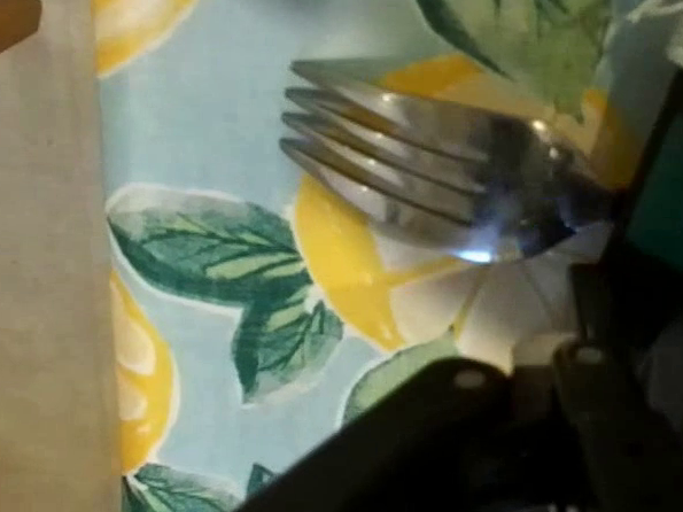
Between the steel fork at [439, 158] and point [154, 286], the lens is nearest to the steel fork at [439, 158].
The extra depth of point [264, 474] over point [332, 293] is 2.8 cm.
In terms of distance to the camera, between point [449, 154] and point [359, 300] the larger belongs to point [359, 300].
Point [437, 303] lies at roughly 18.5 cm from the camera.
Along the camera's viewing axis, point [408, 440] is 10.7 cm out.
